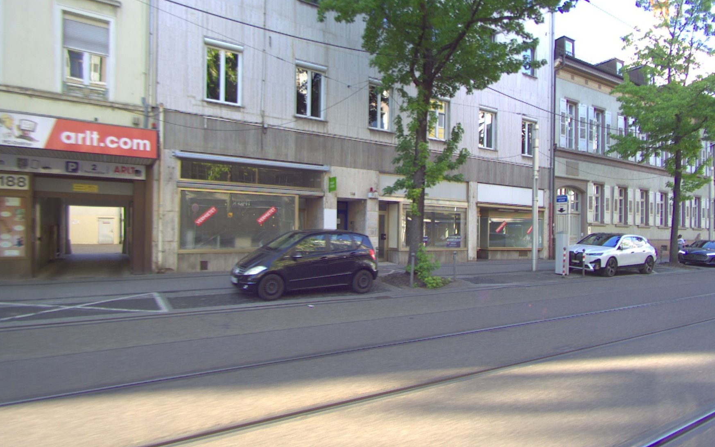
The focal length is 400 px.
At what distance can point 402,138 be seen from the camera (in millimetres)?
12140

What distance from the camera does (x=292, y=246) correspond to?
9605 millimetres

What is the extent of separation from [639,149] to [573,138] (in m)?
3.63

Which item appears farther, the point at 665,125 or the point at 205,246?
the point at 665,125

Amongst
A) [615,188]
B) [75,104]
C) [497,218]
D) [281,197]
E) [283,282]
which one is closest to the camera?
[283,282]

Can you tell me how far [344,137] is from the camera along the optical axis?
1611 cm

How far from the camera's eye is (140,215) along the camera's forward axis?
40.2ft

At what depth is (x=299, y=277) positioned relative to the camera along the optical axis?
973cm

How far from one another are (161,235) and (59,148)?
3.55m

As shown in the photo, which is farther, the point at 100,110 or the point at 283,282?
the point at 100,110

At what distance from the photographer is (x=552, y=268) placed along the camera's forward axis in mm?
16183

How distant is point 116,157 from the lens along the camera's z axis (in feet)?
38.8

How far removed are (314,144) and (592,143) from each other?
20082mm

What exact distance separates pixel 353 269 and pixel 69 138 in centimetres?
775

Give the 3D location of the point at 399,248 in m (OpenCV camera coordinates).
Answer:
(1.82, 1.03, 17.64)

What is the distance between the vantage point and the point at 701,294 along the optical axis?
10.0m

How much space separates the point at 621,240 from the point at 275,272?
49.0 ft

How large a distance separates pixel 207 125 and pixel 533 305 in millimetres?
11006

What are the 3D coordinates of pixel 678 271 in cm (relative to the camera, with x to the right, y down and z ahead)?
(1276, 185, 1635)

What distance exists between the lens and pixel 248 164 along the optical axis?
17388mm

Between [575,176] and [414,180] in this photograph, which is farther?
[575,176]

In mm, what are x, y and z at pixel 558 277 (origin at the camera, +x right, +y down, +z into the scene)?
(6555, 1703, 13303)

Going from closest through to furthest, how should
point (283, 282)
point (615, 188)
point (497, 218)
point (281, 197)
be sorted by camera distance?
point (283, 282) < point (281, 197) < point (497, 218) < point (615, 188)
